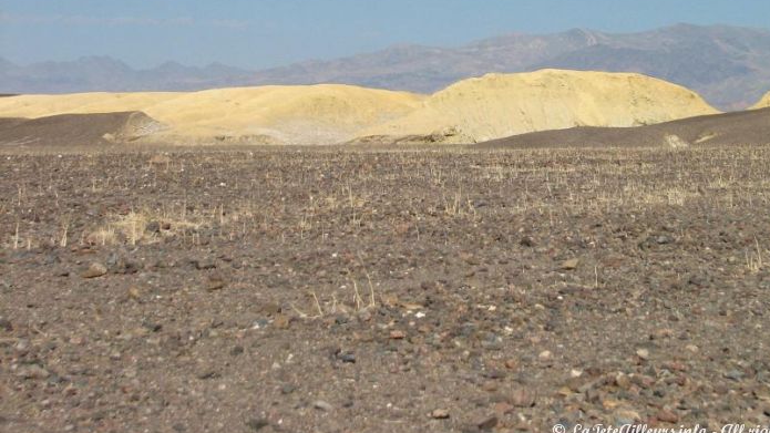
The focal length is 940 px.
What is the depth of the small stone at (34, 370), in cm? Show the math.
Opposite edges: (16, 369), (47, 372)
Physical span ≈ 26.9 cm
Apparent span = sqrt((47 - 16)^2 + (372 - 369)^2) = 31 px
Distance = focal length * physical span / apparent span = 940 * 26.9 / 31 = 815.7 cm
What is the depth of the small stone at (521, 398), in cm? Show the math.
Opposite edges: (509, 397), (535, 397)
Physical span ≈ 20.2 cm
Apparent span = 535 - 509 = 26 px
Distance = focal length * physical span / apparent span = 940 * 20.2 / 26 = 730.3 cm
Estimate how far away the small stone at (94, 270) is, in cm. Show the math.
Opposite edges: (80, 275), (107, 269)
Physical span ≈ 34.5 cm
Apparent span = sqrt((107 - 80)^2 + (275 - 269)^2) = 28 px
Distance = focal length * physical span / apparent span = 940 * 34.5 / 28 = 1158.2 cm
